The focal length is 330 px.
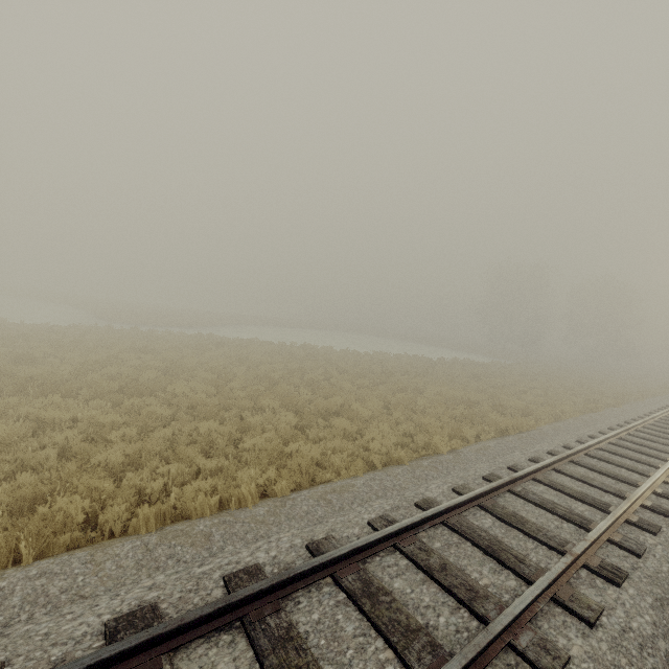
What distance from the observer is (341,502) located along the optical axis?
18.8ft

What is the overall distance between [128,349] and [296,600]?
645 inches

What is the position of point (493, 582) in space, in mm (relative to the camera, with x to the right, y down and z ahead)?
(1984, 3091, 4164)

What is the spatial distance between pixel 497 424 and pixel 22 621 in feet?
40.0

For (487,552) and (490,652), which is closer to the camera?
(490,652)

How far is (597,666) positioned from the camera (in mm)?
3270

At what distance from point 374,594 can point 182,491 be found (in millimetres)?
3878

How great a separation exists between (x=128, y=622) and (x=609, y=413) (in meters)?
19.4

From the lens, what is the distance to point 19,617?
3.19 meters

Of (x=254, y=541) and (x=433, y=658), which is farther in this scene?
(x=254, y=541)

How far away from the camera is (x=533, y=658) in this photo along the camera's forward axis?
3.20 meters

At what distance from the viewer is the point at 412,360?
2591 centimetres

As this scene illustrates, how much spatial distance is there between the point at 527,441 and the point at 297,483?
300 inches

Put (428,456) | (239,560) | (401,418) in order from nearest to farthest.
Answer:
(239,560)
(428,456)
(401,418)

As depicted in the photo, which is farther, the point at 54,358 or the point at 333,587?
the point at 54,358

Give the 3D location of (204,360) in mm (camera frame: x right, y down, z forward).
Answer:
(-6638, 1306, 17062)

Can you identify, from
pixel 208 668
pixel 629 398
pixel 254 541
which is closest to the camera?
pixel 208 668

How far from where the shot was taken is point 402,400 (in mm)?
12961

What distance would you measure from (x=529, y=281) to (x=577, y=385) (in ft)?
92.8

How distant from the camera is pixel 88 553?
4062 mm

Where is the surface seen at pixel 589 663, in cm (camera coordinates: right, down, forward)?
(250, 323, 328)
